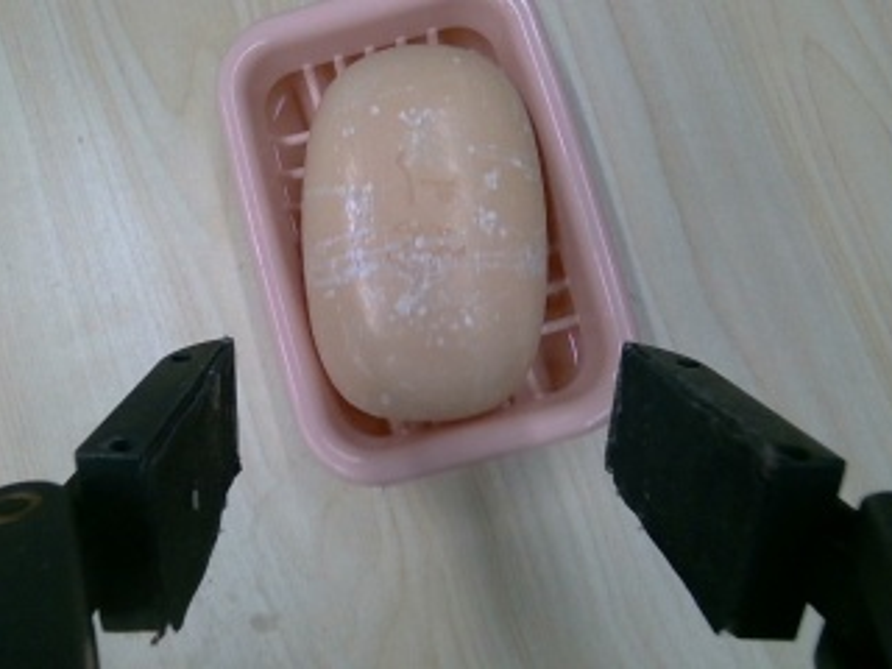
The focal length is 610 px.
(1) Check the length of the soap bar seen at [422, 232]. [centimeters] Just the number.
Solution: 9.1
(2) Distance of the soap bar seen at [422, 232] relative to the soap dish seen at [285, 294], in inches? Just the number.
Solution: 1.5
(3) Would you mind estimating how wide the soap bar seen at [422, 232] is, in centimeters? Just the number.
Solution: 5.7
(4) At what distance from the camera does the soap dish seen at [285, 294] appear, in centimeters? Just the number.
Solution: 15.0
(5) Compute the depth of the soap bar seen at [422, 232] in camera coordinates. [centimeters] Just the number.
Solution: 13.6
